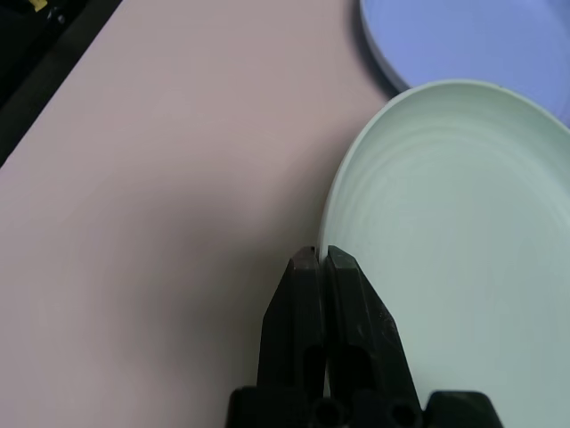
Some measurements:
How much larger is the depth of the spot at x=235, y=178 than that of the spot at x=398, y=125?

About 41 mm.

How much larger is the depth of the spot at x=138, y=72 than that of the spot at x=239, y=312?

About 33 mm.

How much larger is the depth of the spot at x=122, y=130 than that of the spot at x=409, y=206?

About 30 mm.

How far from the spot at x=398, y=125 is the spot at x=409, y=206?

Roughly 37 mm.

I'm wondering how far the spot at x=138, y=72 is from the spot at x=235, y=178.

Roughly 89 mm in a straight line.

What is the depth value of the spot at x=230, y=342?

I'd say 168 mm.

